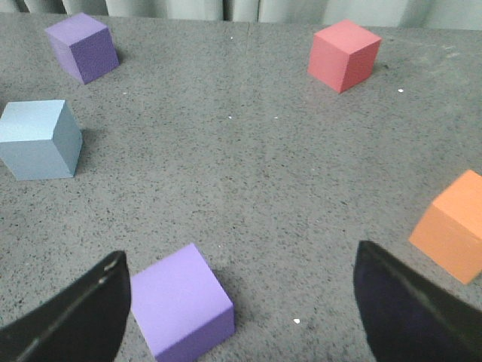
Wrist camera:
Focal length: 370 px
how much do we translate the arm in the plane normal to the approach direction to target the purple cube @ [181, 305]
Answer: The sideways and vertical offset from the gripper's axis to the purple cube @ [181, 305] is 0.043 m to the left and 0.106 m down.
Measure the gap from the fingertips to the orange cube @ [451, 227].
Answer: The separation between the fingertips and the orange cube @ [451, 227] measures 0.256 m.
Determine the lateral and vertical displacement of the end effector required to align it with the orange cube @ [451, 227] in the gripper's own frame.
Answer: The alignment correction needed for the orange cube @ [451, 227] in gripper coordinates is 0.170 m to the right and 0.079 m down.
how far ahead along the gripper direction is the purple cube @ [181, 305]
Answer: The remaining forward travel before the fingers are even with the purple cube @ [181, 305] is 0.111 m.
